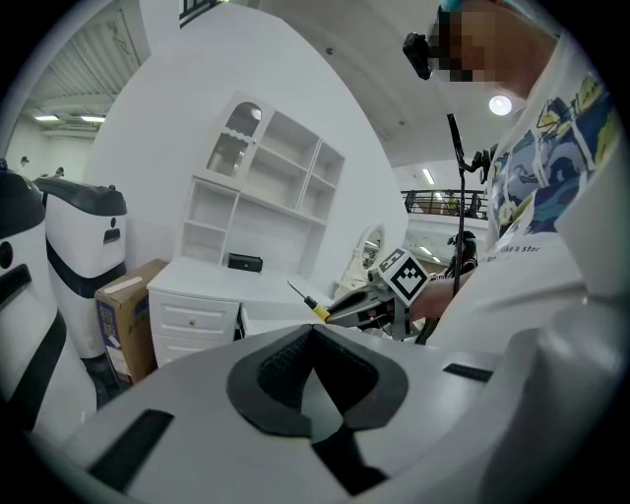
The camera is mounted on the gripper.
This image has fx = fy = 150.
Pixel (337, 234) — depth? Use m. Format: JSON
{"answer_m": 1.54}
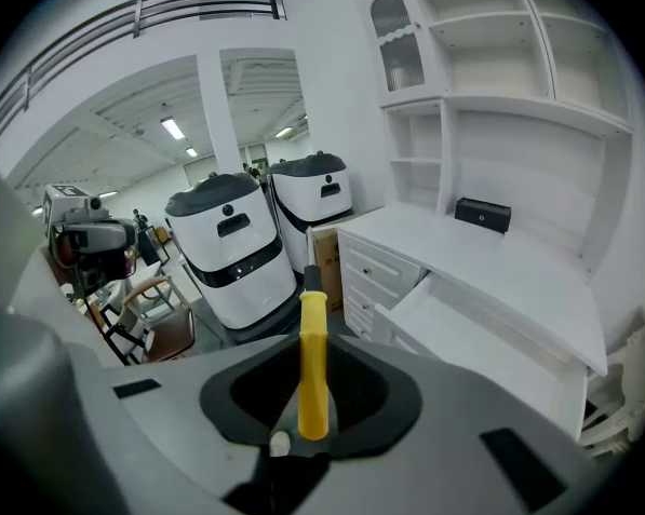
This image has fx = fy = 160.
Pixel (466, 276) — depth? Use m. Format: JSON
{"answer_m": 0.35}
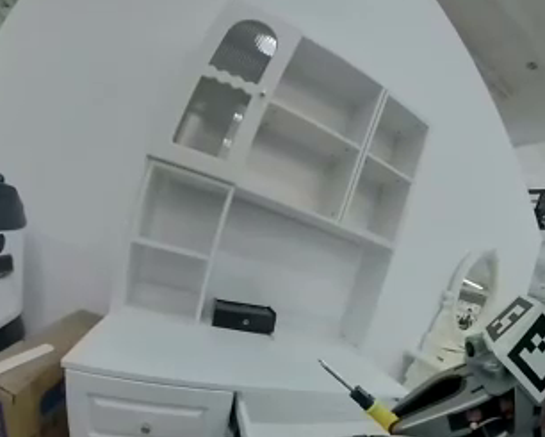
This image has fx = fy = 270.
Pixel (319, 202) — depth? Use m. Format: JSON
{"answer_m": 1.24}
